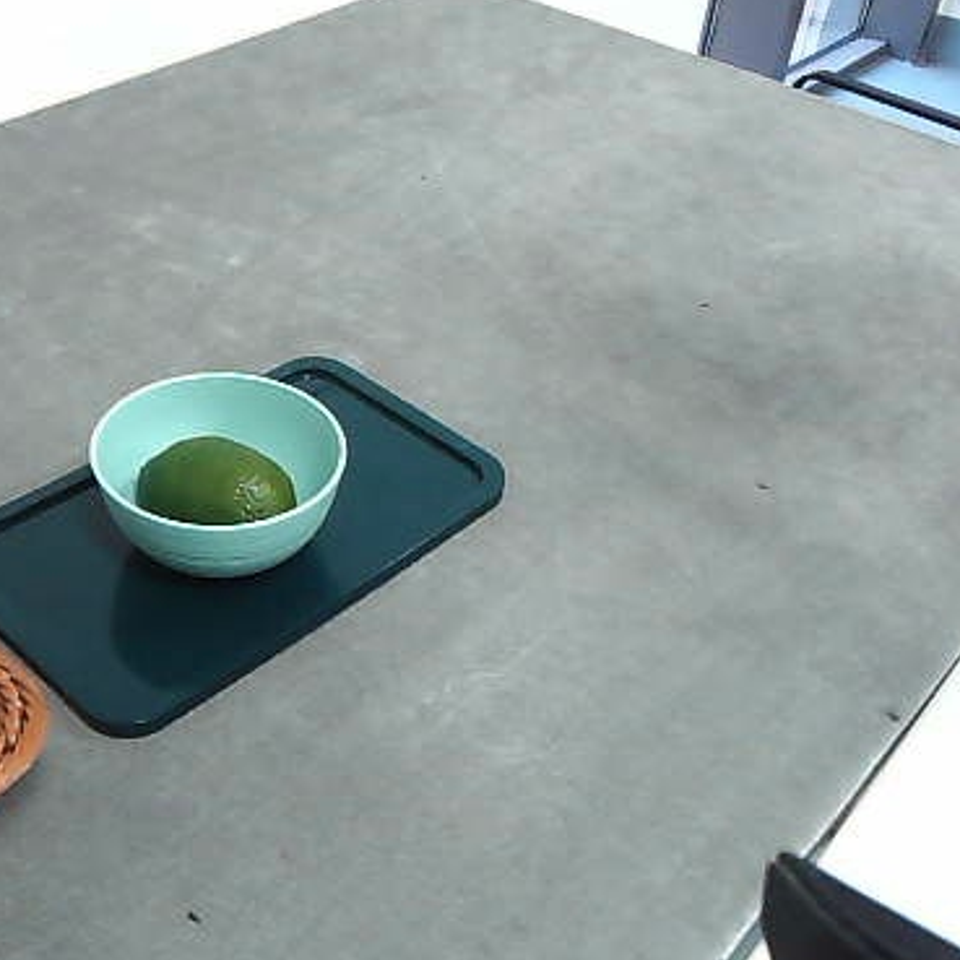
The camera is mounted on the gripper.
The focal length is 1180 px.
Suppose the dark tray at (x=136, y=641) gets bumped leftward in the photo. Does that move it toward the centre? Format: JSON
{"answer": "no"}
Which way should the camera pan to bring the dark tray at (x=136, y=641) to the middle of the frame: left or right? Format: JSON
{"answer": "left"}
